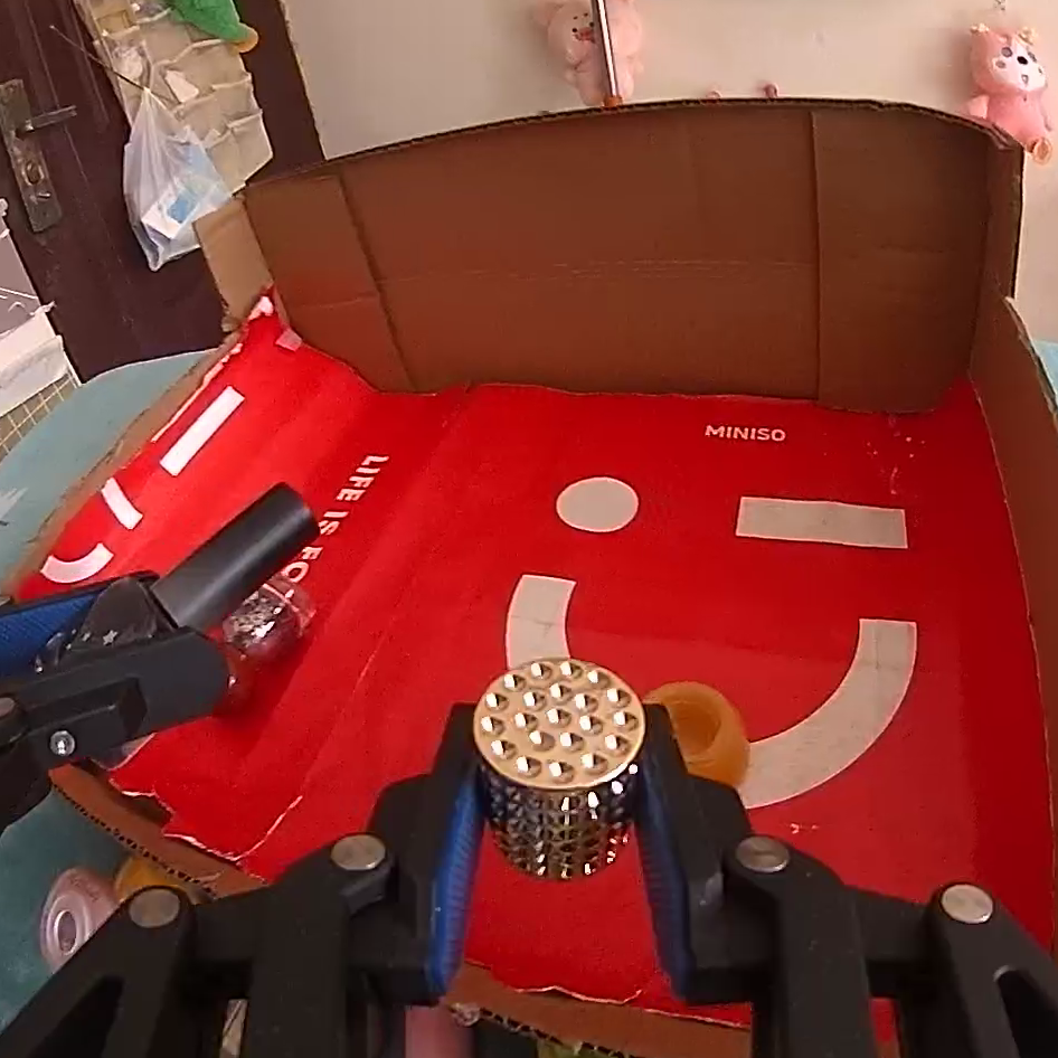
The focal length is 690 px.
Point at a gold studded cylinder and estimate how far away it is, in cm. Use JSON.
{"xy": [556, 726], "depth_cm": 9.8}
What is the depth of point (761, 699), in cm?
19.8
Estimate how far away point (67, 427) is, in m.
0.479
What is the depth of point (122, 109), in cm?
79.8
